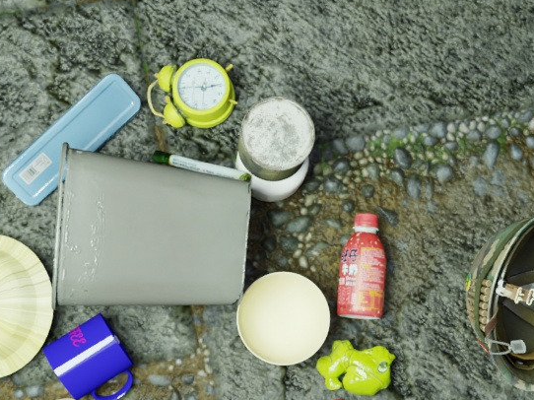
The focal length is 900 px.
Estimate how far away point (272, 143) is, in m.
1.082
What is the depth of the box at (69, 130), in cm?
119.4
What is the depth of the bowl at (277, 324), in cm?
117.7
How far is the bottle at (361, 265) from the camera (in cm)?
119.9
